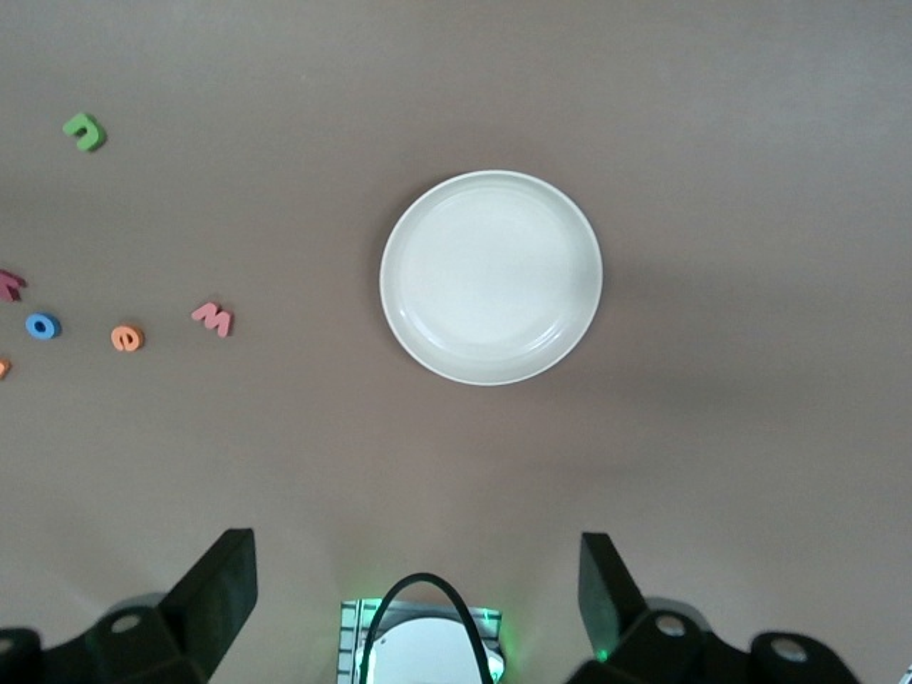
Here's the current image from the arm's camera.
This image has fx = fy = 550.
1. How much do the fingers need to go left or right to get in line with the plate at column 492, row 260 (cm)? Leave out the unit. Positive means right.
4.4
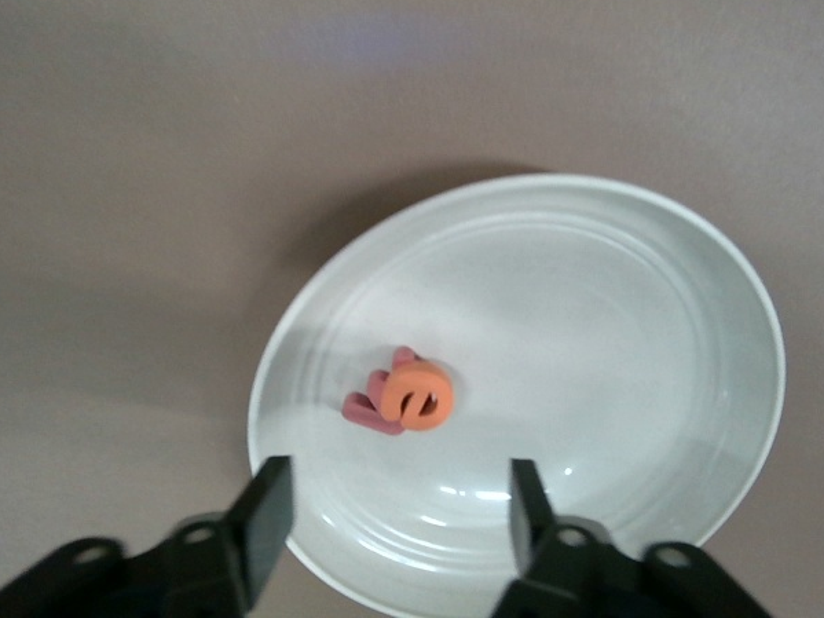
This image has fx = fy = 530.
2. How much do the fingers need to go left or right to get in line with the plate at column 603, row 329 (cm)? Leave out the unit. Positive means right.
7.4
